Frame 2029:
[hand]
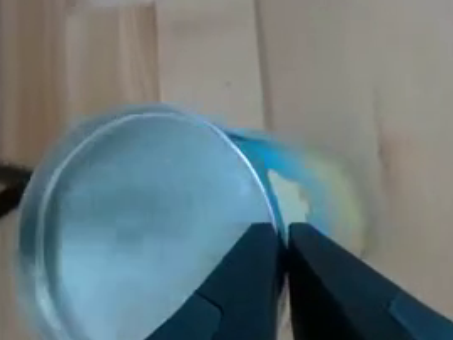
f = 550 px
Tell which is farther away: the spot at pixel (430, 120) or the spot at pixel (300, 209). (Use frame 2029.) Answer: the spot at pixel (430, 120)
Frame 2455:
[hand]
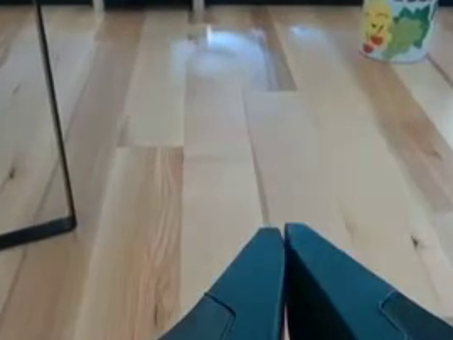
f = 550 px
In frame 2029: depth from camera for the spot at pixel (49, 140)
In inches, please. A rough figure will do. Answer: 9 inches
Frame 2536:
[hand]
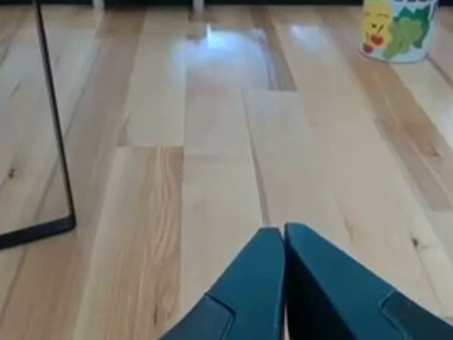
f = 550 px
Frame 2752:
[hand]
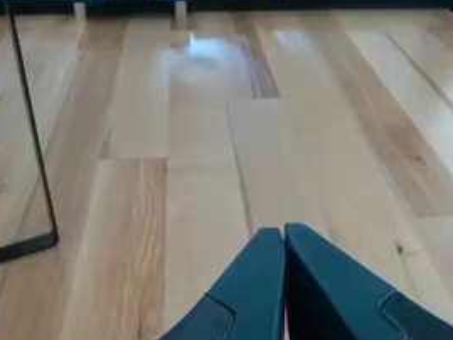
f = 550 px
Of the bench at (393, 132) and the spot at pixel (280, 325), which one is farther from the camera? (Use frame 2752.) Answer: the bench at (393, 132)
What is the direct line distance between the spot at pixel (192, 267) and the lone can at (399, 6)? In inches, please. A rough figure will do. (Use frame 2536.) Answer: 12 inches
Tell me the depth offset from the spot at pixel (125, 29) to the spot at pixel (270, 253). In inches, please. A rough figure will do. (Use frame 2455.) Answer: -17 inches
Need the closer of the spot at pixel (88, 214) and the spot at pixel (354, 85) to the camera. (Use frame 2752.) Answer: the spot at pixel (88, 214)
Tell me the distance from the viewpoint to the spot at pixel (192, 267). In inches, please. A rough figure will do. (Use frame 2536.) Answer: 10 inches
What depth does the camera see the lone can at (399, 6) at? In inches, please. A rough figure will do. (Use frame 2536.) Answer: 17 inches
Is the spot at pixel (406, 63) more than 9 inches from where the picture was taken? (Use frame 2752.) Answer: yes
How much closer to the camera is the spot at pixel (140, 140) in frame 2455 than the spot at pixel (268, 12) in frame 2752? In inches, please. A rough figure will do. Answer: 9 inches
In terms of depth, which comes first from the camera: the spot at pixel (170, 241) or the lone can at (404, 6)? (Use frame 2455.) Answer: the spot at pixel (170, 241)
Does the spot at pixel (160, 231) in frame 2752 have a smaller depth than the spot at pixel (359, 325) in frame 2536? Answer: no
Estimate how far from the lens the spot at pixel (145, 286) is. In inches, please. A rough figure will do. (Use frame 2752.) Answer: 10 inches
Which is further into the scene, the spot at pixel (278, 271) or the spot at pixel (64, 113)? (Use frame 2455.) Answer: the spot at pixel (64, 113)
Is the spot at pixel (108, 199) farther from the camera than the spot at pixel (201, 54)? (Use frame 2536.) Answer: no
